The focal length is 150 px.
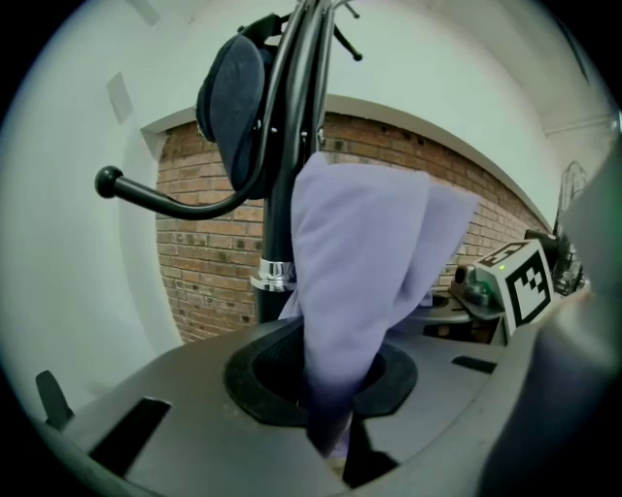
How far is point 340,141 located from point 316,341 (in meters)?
0.61

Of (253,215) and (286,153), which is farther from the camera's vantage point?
(253,215)

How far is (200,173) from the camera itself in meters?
0.48

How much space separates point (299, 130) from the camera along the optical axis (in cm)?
10.2

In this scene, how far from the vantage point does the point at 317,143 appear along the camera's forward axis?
10.8 cm

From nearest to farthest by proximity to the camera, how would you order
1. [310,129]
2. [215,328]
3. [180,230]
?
[310,129] < [180,230] < [215,328]

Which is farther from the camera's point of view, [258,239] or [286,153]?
[258,239]

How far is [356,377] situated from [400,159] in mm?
691

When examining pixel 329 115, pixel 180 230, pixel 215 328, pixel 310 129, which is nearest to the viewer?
pixel 310 129

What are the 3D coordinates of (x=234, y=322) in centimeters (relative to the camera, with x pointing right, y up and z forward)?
(-37.1, -36.2, 60.6)

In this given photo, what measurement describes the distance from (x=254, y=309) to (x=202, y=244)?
357 mm

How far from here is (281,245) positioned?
4.79 inches

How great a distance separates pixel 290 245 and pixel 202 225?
1.962ft

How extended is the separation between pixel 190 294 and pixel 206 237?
0.32 metres

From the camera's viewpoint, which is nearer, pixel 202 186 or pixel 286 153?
pixel 286 153

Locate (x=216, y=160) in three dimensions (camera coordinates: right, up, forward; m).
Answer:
(-0.389, 0.350, 0.480)

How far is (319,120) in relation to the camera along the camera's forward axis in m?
0.10

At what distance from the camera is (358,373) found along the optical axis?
0.07 metres

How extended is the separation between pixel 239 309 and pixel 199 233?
37.3 centimetres

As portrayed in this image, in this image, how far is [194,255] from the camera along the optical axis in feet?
1.78

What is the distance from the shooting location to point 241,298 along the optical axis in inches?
22.85

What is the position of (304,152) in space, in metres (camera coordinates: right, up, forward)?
(-0.007, 0.079, 0.110)

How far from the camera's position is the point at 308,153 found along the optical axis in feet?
0.36
